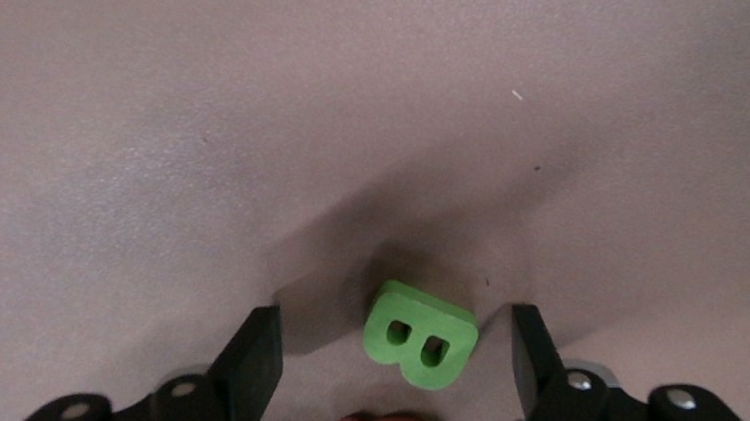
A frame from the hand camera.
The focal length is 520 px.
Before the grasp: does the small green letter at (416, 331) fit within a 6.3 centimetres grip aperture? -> Yes.
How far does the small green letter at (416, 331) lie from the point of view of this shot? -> Maybe 148 millimetres.
